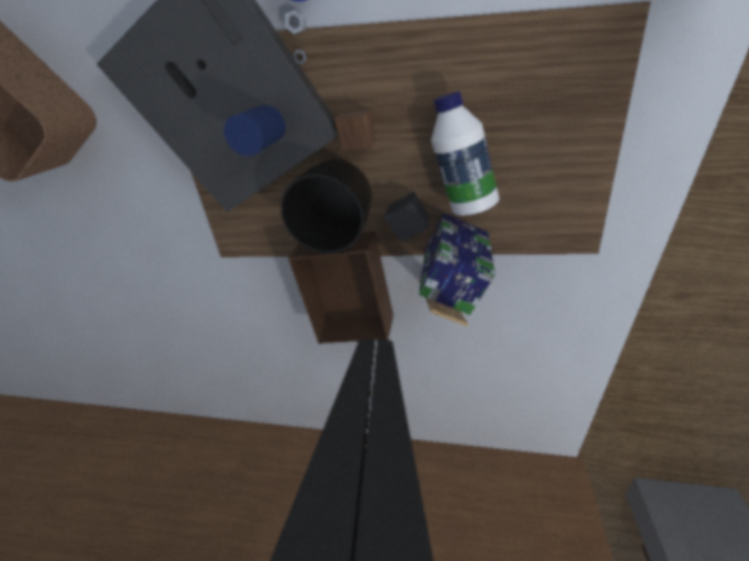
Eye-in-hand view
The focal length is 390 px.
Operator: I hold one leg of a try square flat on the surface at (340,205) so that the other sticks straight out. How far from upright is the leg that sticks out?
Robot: 0 deg.
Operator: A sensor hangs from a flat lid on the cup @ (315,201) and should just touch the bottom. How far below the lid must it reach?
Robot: 71 millimeters.
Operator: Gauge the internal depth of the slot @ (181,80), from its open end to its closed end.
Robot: 21 millimeters.
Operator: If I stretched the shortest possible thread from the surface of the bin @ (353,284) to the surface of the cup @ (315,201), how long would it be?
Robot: 11 millimeters.
